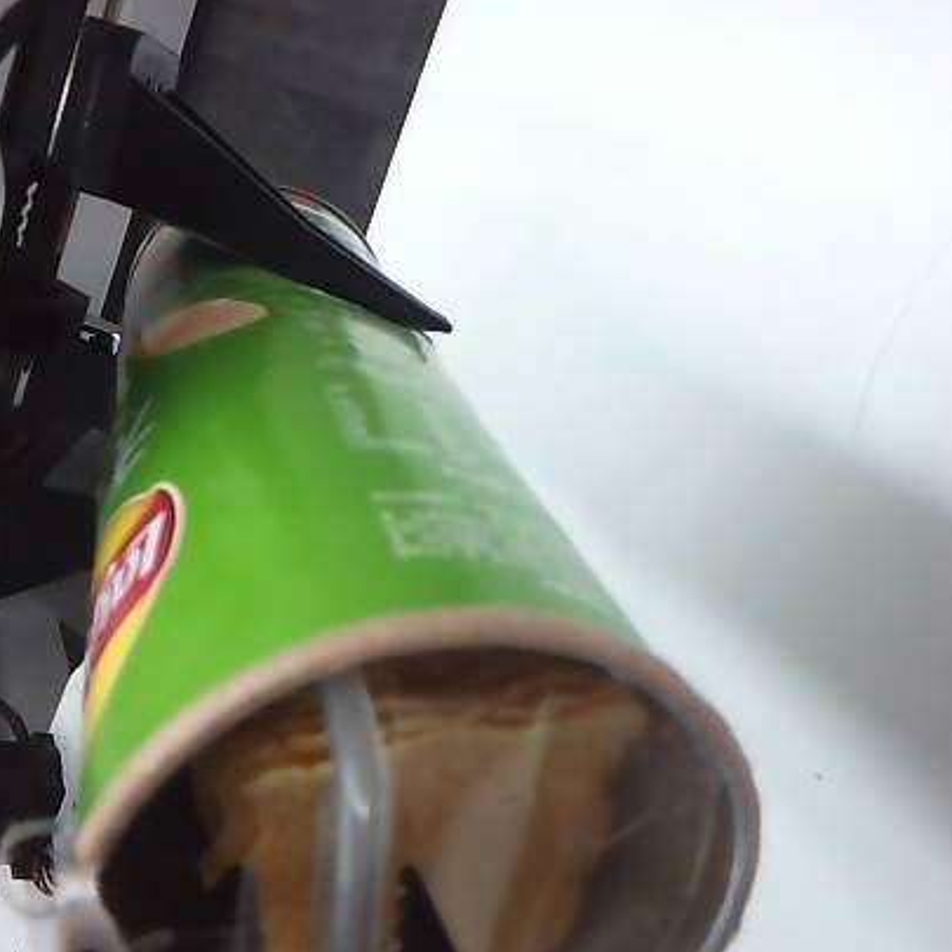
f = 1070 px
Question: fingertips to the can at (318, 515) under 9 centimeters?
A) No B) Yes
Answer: B) Yes

